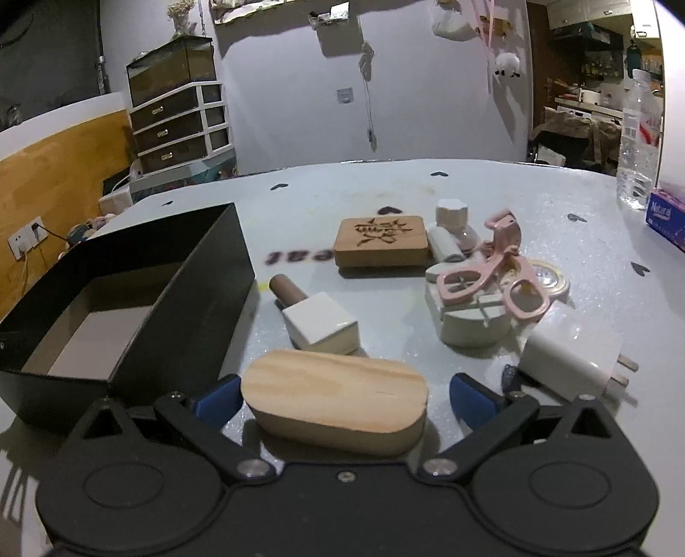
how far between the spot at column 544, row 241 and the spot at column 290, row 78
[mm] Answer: 1081 millimeters
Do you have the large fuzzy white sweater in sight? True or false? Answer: false
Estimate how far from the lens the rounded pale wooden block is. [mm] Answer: 115 millimeters
